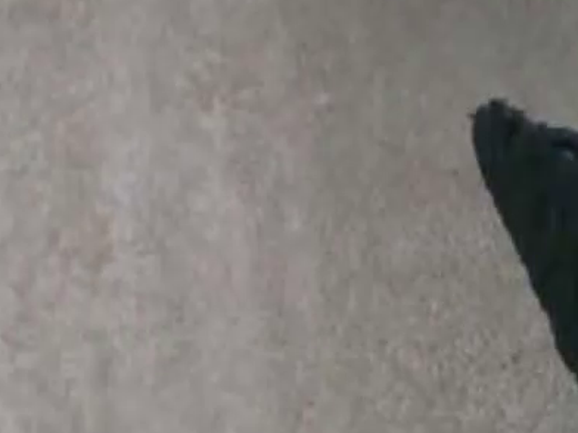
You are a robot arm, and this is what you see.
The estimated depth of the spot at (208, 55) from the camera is 41.0 cm.
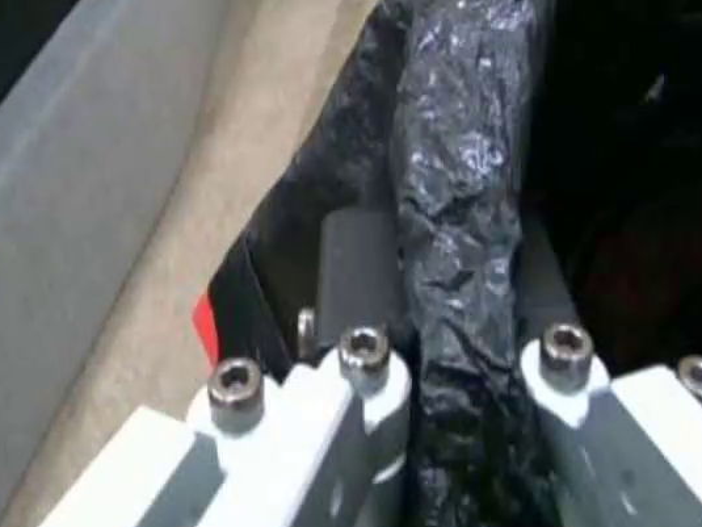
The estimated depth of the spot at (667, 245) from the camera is 20.7 cm.
